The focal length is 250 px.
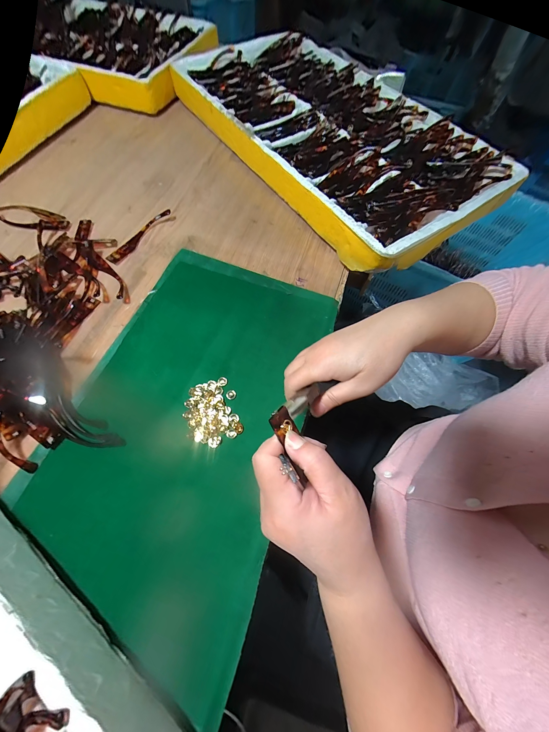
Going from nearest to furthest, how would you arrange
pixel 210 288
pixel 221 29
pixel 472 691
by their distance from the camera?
pixel 472 691
pixel 210 288
pixel 221 29

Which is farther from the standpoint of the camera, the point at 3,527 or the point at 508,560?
the point at 3,527

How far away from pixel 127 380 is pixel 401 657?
370 mm

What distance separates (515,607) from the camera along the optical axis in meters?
0.145

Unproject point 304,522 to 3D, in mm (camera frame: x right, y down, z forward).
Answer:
(18, 97, 152)

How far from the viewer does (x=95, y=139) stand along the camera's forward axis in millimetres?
569

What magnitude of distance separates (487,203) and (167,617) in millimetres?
689

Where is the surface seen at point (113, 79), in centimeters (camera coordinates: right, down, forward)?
(-35.4, -63.0, 54.1)

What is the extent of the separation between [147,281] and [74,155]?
0.429 m

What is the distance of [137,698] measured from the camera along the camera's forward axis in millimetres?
196

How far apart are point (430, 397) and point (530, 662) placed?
829mm

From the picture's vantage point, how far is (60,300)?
0.373 meters

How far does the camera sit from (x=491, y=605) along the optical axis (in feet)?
0.498

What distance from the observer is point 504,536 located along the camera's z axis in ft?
0.555

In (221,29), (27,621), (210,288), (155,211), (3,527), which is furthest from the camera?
(221,29)

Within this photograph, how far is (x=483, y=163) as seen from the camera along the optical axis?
444 mm

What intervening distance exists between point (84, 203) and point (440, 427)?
2.327 ft

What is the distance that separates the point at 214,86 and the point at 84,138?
12.92 inches

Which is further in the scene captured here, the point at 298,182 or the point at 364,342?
the point at 298,182

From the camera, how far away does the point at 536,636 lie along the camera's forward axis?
133 mm

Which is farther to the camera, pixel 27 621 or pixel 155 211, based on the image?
pixel 155 211

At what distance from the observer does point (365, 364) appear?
0.208 m

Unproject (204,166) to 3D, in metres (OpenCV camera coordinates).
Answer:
(-0.145, -0.414, 0.508)
